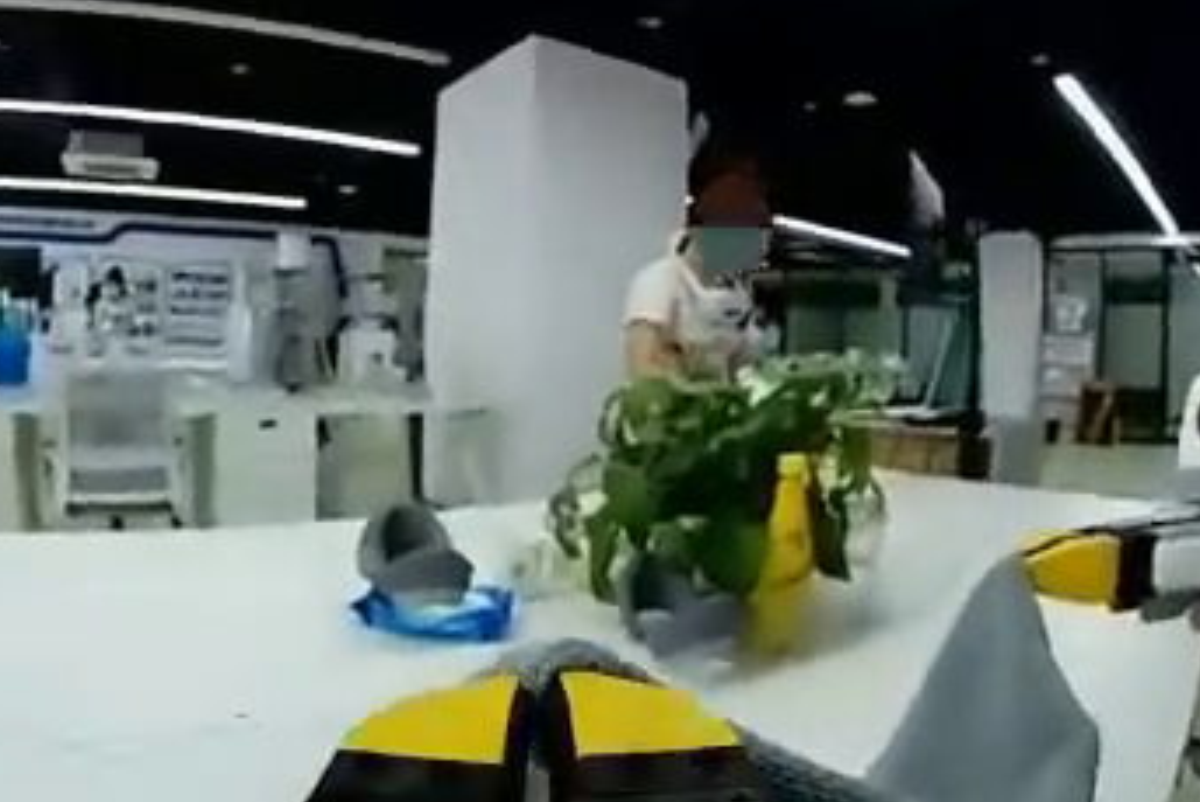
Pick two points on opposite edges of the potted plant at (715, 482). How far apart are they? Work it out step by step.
Real span ≈ 37.6 cm
Endpoints: (559, 493), (870, 473)
Apparent span = √((870 - 559)² + (493 - 473)²) = 312 px
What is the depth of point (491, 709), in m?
0.095
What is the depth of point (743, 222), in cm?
178.2
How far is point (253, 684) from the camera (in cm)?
57.6
